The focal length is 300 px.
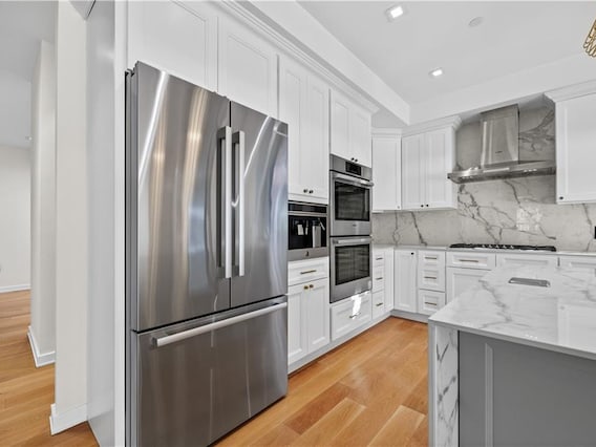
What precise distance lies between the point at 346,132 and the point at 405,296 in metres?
2.18

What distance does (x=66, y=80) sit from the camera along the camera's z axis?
6.22ft

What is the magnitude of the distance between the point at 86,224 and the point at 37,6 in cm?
163

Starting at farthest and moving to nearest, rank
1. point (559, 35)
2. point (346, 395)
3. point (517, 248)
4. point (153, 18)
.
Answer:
point (517, 248)
point (559, 35)
point (346, 395)
point (153, 18)

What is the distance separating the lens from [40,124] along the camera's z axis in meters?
2.65

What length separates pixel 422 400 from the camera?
1.97 metres

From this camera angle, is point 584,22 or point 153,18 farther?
point 584,22

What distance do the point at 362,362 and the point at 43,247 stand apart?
298 centimetres

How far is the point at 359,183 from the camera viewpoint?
3108mm

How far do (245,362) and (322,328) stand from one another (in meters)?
0.98

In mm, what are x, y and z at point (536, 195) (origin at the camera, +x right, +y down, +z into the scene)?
(2721, -316, 3321)

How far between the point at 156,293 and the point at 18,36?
9.00 feet

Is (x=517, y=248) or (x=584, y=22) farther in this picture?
(x=517, y=248)

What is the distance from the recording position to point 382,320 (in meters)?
3.72

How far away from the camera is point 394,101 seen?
11.7 ft

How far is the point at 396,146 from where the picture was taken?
405 centimetres

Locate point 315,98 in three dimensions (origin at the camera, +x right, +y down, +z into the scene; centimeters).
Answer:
(15, -108, 255)

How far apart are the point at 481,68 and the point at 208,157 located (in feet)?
10.3

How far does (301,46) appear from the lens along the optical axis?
2.27 metres

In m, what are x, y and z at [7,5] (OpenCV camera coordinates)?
(-2.04, -1.53, 2.11)

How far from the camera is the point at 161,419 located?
4.40 feet

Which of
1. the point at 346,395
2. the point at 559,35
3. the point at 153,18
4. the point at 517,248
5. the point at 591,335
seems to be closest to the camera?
the point at 591,335
